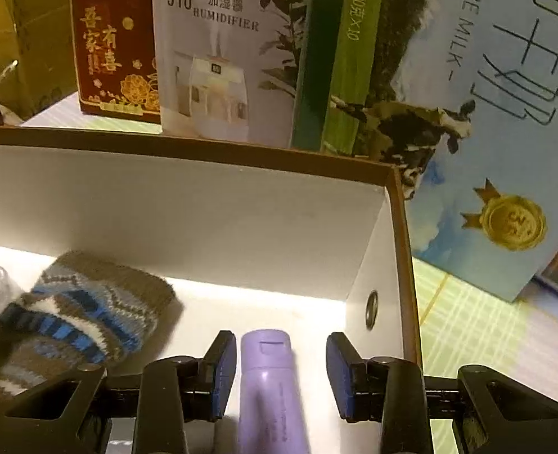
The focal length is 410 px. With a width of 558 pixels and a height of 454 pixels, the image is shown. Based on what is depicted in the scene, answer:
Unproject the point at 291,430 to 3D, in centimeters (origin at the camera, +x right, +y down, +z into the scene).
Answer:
(0.6, 10.4, 19.9)

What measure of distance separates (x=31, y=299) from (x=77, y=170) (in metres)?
0.08

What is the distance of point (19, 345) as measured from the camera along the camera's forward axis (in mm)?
177

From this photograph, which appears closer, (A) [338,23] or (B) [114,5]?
(A) [338,23]

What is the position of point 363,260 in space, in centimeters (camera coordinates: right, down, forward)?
(4.8, 1.9, 23.4)

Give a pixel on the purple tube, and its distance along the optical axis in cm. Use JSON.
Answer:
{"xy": [268, 392], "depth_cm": 20.7}

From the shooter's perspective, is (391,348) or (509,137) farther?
(509,137)

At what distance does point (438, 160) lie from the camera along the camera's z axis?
0.25 metres

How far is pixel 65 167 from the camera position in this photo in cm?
21.1

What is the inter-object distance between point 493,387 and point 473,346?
0.21 meters

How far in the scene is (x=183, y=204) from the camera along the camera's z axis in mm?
223

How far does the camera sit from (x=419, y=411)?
0.07 metres

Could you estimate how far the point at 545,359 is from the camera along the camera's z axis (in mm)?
254

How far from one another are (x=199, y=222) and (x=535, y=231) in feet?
0.69

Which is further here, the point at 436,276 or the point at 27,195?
the point at 436,276

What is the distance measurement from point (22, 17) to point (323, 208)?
0.94 m

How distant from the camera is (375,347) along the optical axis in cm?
18.3

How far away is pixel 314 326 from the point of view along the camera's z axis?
0.26 metres
